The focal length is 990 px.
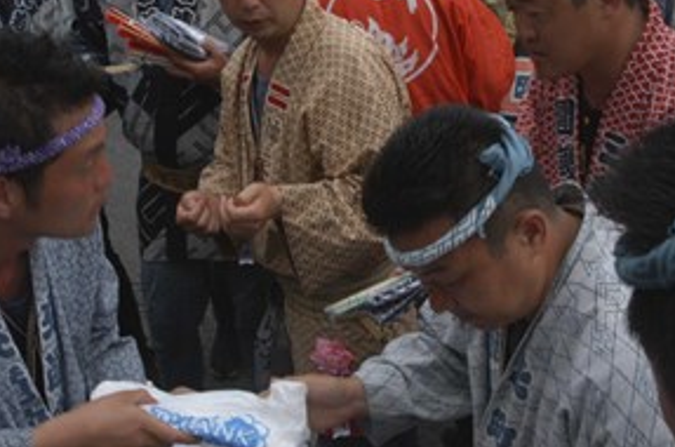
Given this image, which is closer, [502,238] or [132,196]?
[502,238]

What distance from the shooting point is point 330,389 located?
2.18 metres

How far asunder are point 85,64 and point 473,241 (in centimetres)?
90

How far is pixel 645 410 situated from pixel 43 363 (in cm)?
127

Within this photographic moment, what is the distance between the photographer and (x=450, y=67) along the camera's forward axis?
346cm

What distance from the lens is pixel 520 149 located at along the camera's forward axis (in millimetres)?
1787

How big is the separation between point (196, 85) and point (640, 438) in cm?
226

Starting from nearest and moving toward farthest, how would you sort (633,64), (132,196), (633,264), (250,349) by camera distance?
(633,264) → (633,64) → (250,349) → (132,196)

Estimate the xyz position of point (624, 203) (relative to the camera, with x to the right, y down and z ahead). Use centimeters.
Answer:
(32, -2, 111)

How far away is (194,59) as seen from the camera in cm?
329

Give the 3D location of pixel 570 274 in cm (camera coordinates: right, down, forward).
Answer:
(41, 9, 176)

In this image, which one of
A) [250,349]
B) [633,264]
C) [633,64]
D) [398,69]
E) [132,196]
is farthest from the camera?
[132,196]

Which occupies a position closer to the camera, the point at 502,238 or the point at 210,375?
the point at 502,238

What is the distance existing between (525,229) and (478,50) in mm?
1840

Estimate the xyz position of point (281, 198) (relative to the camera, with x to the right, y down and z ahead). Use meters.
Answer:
(-0.16, -0.07, 2.77)

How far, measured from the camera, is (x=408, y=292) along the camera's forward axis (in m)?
2.38

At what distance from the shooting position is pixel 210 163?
136 inches

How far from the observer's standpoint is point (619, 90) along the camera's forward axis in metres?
2.64

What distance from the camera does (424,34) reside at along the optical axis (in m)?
3.40

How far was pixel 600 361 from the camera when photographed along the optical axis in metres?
1.65

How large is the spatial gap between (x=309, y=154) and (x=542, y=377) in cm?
126

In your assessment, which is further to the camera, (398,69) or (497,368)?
(398,69)

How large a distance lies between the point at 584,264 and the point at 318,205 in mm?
1097
